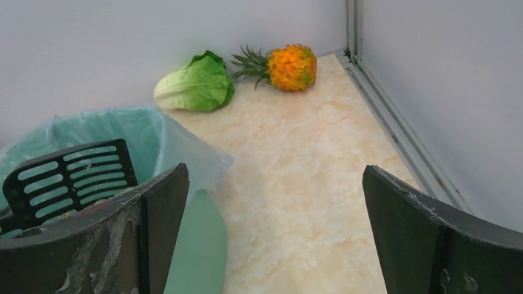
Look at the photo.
Input: Which of the two, the black slotted scoop at (77, 176) or the teal bag-lined bin at (162, 144), is closer to the fingers of the gripper?
Output: Comparing distances from the fingertips to the black slotted scoop at (77, 176) and to the teal bag-lined bin at (162, 144), the shorter one belongs to the teal bag-lined bin.
